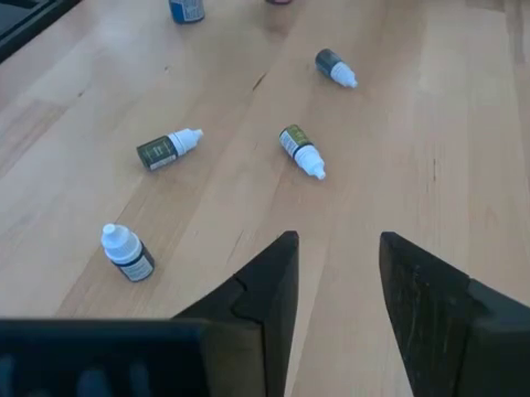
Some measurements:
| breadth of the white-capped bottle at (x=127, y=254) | 18 mm |
